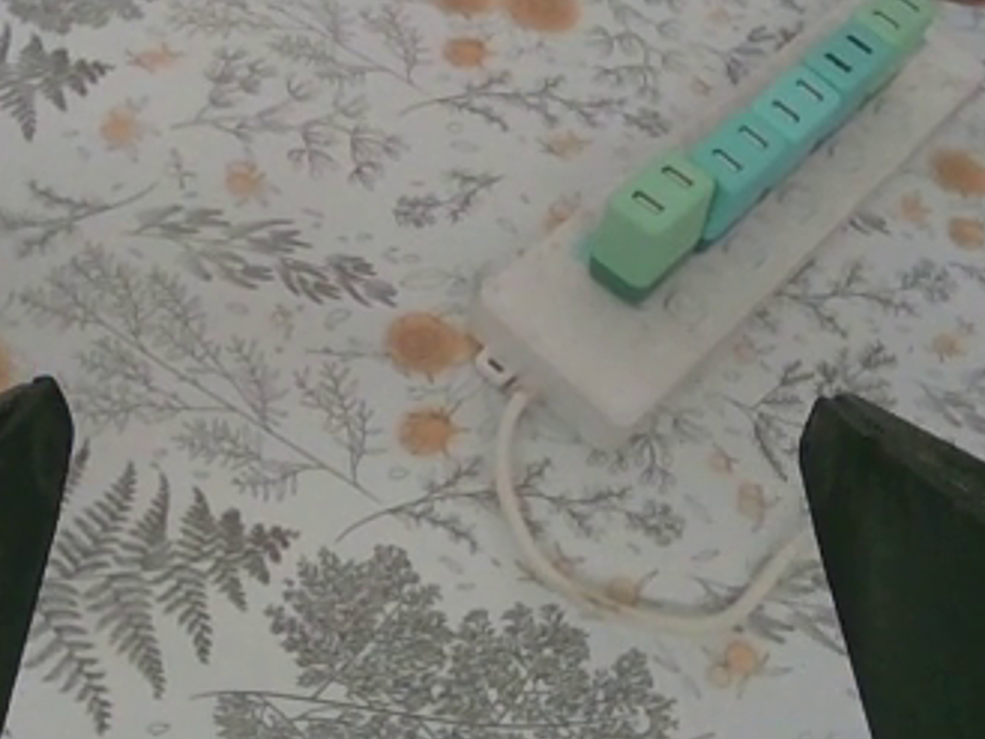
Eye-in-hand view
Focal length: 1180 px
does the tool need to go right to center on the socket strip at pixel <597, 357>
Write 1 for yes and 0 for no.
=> 1
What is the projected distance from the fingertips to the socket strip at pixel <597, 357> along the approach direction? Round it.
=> roughly 18 centimetres
